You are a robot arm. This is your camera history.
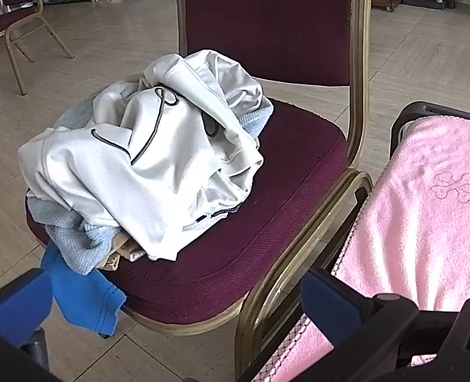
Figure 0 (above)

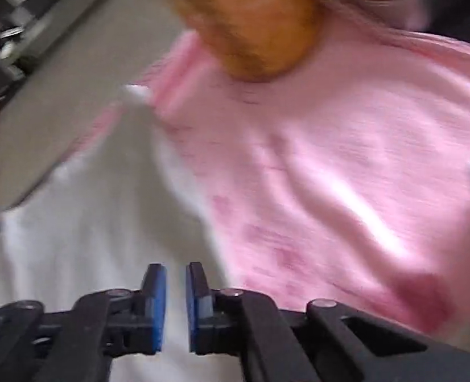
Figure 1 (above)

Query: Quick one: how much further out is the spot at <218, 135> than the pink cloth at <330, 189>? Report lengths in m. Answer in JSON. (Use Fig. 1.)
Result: {"answer_m": 0.07}
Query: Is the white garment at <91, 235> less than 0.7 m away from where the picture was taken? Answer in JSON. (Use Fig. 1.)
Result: {"answer": true}
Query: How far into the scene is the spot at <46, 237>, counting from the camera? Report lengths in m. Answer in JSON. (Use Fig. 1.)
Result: {"answer_m": 0.35}
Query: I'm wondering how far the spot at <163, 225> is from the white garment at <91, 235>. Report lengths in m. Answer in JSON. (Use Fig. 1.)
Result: {"answer_m": 0.08}
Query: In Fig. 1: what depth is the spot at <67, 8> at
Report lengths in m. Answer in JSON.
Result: {"answer_m": 1.83}
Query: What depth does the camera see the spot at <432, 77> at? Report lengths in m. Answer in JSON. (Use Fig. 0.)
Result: {"answer_m": 1.50}
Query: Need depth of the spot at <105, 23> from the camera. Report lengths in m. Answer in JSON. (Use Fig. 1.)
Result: {"answer_m": 1.71}
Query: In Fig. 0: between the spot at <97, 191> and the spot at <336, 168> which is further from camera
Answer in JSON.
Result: {"answer": "spot at <336, 168>"}
